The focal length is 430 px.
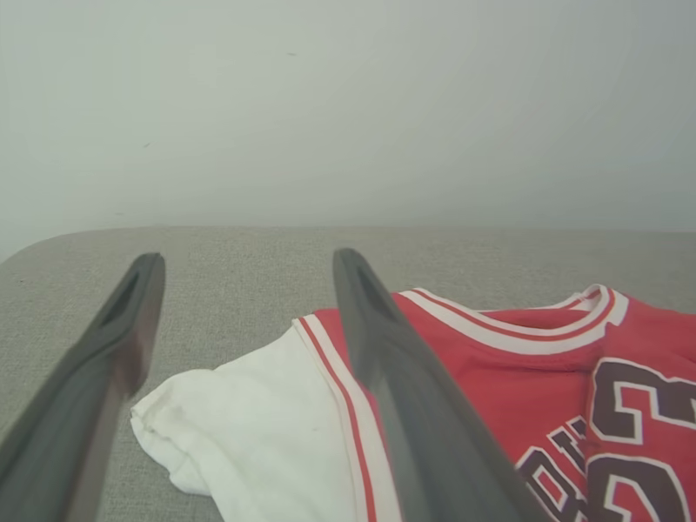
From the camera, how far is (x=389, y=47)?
0.526 meters

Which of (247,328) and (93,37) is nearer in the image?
(247,328)

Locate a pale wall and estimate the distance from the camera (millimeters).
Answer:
(324, 63), 526 millimeters

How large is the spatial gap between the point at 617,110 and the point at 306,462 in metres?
0.607

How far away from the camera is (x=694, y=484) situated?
0.213 meters

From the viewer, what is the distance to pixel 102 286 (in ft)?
1.132

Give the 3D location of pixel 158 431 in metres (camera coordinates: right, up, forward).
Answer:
(-0.108, -0.099, 0.235)

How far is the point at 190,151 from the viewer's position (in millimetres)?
567

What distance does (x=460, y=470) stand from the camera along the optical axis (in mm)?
61

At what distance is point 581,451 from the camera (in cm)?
24.7

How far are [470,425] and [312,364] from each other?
22.3 cm

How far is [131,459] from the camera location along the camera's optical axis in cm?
22.2

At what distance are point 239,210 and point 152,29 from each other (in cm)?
26.9

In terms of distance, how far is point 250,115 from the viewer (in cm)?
54.9

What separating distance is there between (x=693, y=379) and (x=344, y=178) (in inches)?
17.61

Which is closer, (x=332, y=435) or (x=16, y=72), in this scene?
(x=332, y=435)

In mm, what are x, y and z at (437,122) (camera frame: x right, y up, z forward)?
(116, 184, 584)
